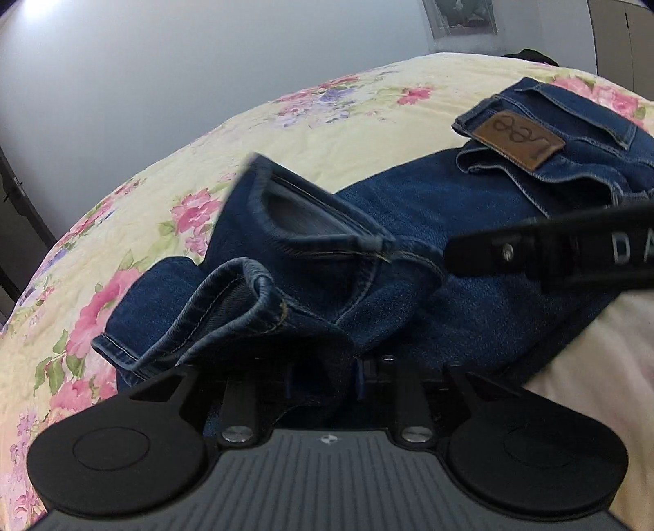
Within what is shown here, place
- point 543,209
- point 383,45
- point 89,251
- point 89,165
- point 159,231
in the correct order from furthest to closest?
1. point 383,45
2. point 89,165
3. point 89,251
4. point 159,231
5. point 543,209

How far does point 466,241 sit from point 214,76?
1.973m

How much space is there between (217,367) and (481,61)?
3.107 ft

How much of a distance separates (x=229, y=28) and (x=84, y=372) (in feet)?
6.558

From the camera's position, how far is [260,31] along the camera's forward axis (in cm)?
142.5

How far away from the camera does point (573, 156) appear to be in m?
0.172

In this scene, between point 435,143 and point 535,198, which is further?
point 435,143

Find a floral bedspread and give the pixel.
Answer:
(327, 135)

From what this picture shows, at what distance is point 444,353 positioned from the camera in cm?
12.9

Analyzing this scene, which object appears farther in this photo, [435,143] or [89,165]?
[89,165]

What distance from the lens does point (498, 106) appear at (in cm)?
23.6

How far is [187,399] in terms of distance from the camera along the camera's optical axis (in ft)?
0.231

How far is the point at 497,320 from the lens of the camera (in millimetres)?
132

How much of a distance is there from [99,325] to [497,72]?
2.766 feet

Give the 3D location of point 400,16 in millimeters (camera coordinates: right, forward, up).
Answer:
(539, 1598, 1892)

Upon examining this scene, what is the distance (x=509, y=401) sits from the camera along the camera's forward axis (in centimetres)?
6.4

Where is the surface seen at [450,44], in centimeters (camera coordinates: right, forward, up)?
(100.9, 182.2, 187.4)

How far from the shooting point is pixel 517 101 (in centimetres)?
23.4

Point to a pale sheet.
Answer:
[593,360]
